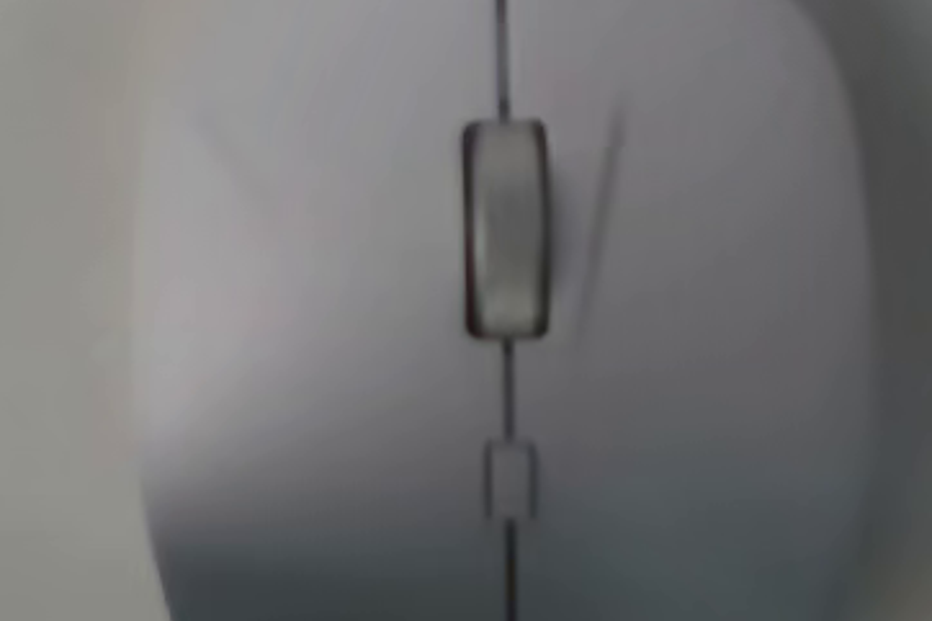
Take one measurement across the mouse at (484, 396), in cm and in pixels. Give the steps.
Physical span ~ 6.2 cm
Edge pixels: (137, 396), (871, 396)
Apparent span = 871 - 137 = 734 px
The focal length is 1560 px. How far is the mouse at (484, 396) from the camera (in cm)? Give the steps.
Distance from the camera = focal length * physical span / apparent span = 1560 * 6.2 / 734 = 13.2 cm
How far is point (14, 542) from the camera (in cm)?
16.3
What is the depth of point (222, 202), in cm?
12.4
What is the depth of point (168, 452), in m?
0.13
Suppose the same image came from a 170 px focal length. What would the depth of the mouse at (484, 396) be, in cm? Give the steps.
Distance from the camera = focal length * physical span / apparent span = 170 * 6.2 / 734 = 1.4 cm
